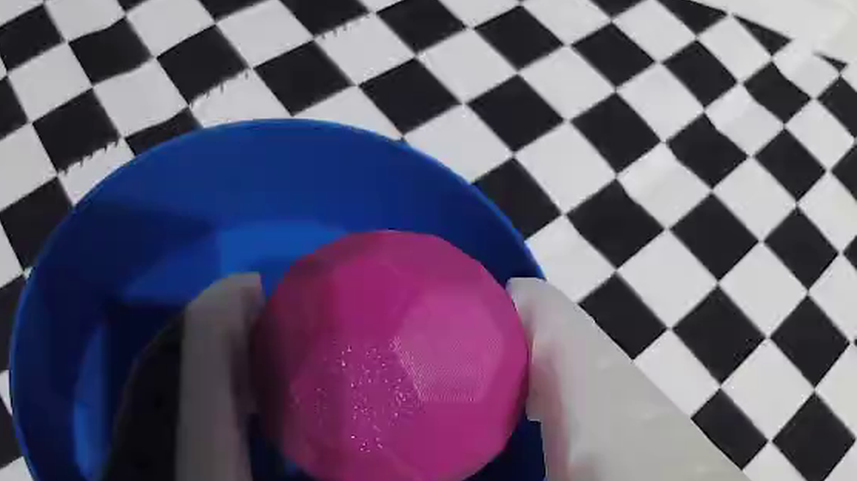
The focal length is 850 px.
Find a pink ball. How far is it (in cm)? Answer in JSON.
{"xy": [389, 347], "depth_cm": 10.0}
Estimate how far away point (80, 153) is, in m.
0.20
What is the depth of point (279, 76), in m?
0.22
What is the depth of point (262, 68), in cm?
22.3
